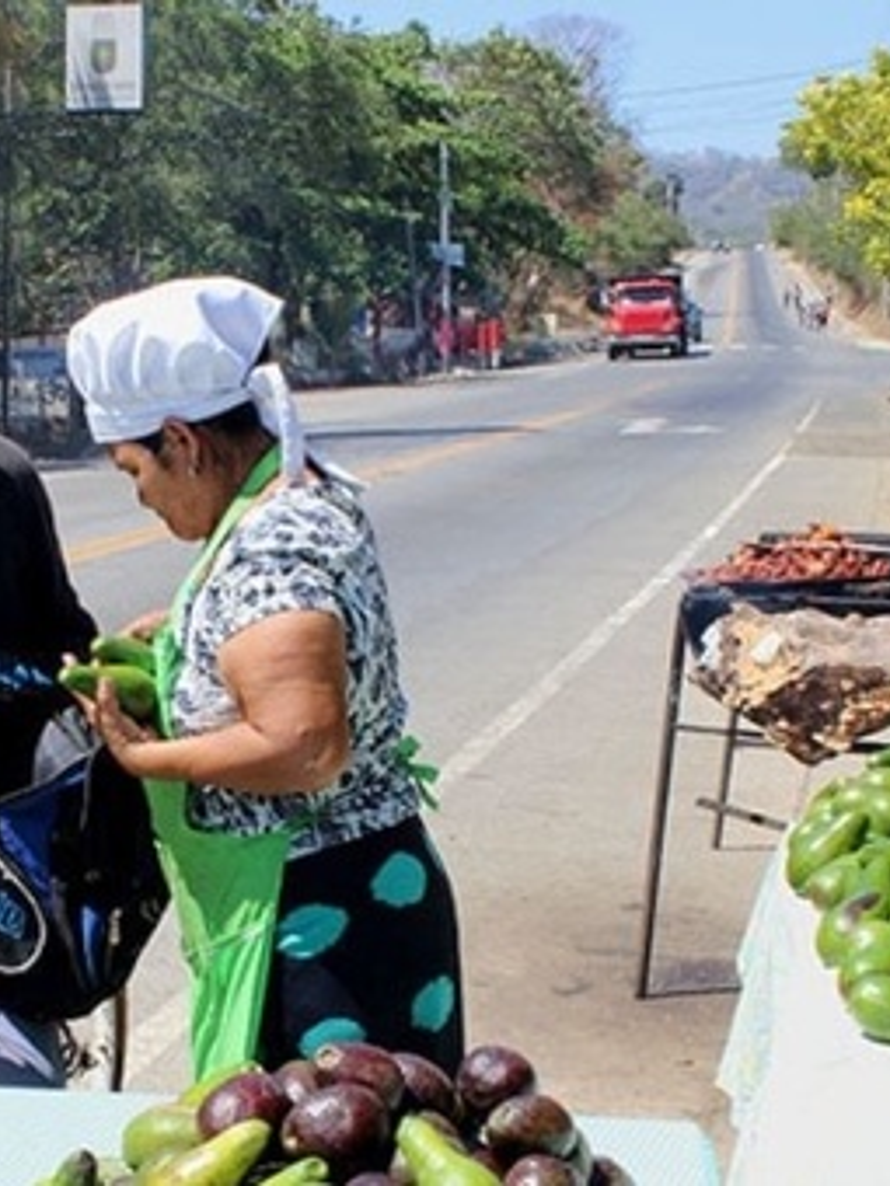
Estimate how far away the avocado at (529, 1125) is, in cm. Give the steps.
Opposite edges: (479, 1135), (578, 1132)
True size ≈ 10.1 cm
Apparent size = √((578 - 479)² + (1135 - 1132)²) = 99 px
Focal length ≈ 2300 px
Depth = focal length × true size / apparent size = 2300 × 10.1 / 99 = 234.6 cm
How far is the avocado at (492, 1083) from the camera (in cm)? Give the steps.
Opposite edges: (456, 1079), (537, 1079)
True size ≈ 8.7 cm
Apparent size = 537 - 456 = 81 px
Depth = focal length × true size / apparent size = 2300 × 8.7 / 81 = 247.0 cm
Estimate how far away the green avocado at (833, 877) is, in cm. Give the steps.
Opposite edges: (797, 893), (860, 854)
True size ≈ 13.3 cm
Apparent size = √((860 - 797)² + (893 - 854)²) = 74 px
Depth = focal length × true size / apparent size = 2300 × 13.3 / 74 = 413.4 cm
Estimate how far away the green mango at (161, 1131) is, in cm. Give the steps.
Opposite edges: (121, 1147), (197, 1117)
True size ≈ 8.8 cm
Apparent size = √((197 - 121)² + (1147 - 1117)²) = 82 px
Depth = focal length × true size / apparent size = 2300 × 8.8 / 82 = 246.8 cm
